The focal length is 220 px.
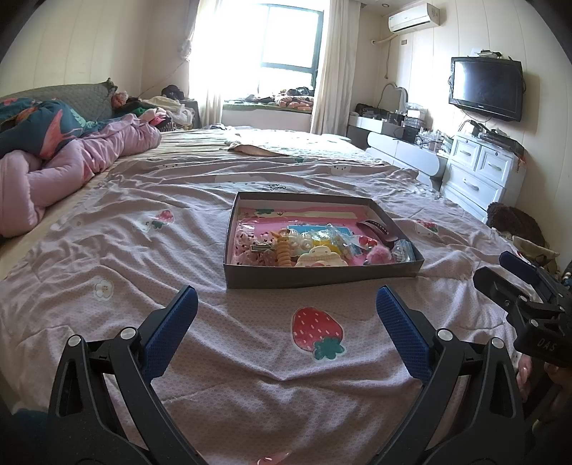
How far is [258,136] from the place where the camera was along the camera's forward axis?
1356 millimetres

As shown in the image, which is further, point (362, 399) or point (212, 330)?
point (212, 330)

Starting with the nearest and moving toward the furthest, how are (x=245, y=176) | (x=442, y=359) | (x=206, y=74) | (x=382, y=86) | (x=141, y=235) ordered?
(x=442, y=359) → (x=141, y=235) → (x=245, y=176) → (x=206, y=74) → (x=382, y=86)

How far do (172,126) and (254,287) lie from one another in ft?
6.879

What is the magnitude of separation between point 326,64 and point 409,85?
1085 mm

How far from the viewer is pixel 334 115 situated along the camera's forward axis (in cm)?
261.3

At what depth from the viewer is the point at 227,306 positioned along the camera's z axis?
0.241 m

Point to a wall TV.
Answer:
(486, 87)

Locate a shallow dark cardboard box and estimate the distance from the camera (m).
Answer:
[315, 280], 0.278 m

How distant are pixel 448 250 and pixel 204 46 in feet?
10.298

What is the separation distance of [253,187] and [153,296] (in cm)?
39.8

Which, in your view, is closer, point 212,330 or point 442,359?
point 442,359

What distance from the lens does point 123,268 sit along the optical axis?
0.244 metres

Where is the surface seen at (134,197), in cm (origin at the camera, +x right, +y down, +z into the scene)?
(-37.3, -7.7, 44.9)

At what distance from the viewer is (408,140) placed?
1.925 m

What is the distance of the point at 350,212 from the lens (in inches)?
19.02

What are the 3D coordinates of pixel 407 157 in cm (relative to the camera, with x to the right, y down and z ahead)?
(107.4, -62.2, 165.8)

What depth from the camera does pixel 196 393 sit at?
0.139 m

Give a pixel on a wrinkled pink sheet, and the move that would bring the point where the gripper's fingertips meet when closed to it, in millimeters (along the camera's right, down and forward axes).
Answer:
[215,358], offset (-65, 86, 41)

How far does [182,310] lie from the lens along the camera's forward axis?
89 millimetres
